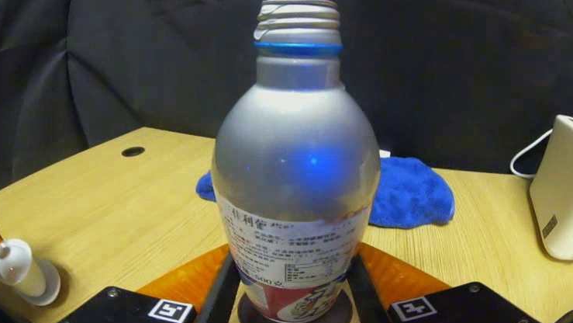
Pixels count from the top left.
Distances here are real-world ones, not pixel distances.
the spot at (293, 23) ↔ the spot at (361, 80) distance = 28.2 centimetres
the spot at (240, 44) ↔ the spot at (322, 247) distance = 36.5 centimetres
the spot at (377, 91) ↔ the spot at (410, 94) distance = 4.7 centimetres
estimated depth of the spot at (312, 296) = 10.6 centimetres
the spot at (377, 91) camera depth = 31.5 centimetres
sensor-to-spot at (293, 23) distance = 6.3 centimetres
